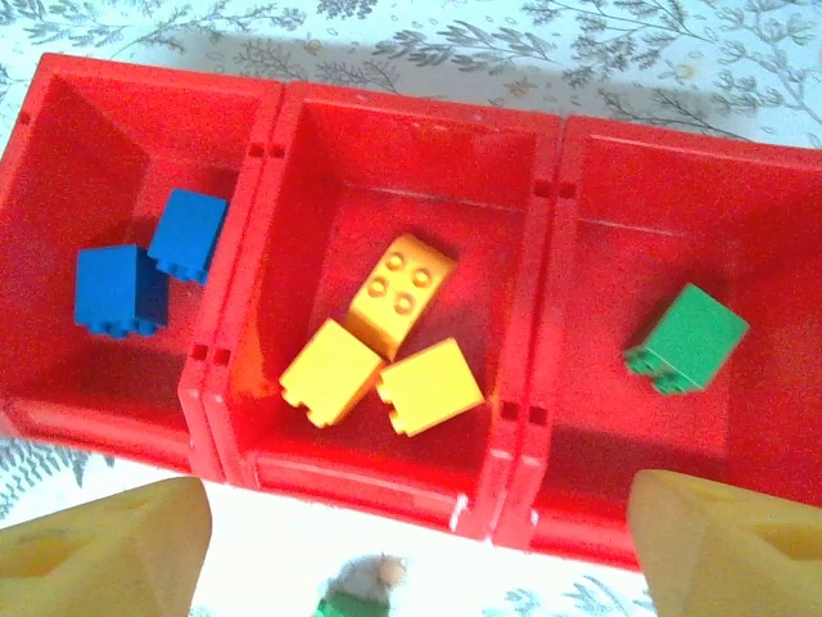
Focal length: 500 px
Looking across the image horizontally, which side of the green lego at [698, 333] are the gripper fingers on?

left

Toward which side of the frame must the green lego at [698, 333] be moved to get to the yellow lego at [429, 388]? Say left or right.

left

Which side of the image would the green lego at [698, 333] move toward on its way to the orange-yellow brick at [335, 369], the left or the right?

left

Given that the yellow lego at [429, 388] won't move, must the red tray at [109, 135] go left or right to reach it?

right

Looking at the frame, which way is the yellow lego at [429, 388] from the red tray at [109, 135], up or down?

down

